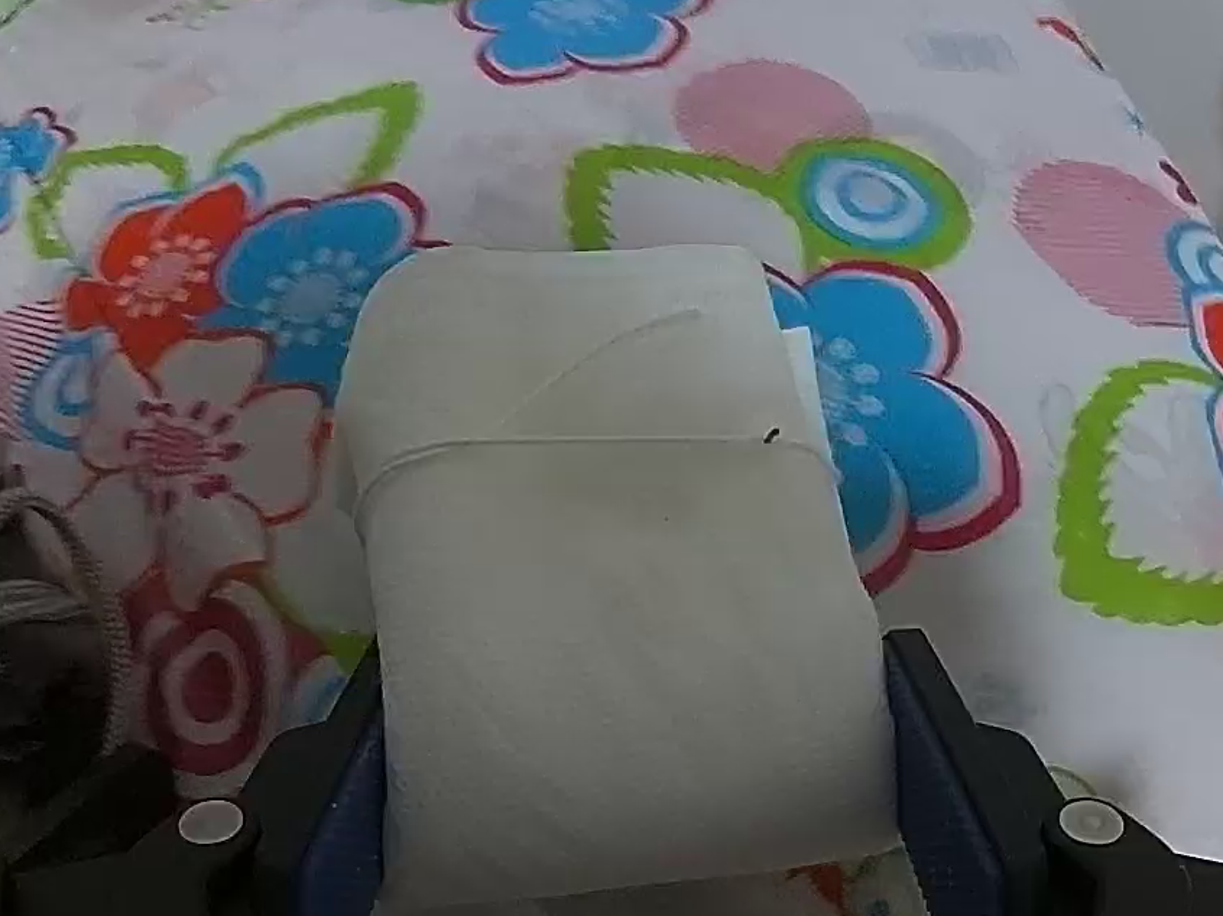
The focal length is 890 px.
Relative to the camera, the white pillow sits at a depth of 0.104 m.
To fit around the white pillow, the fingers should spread 0.060 m.
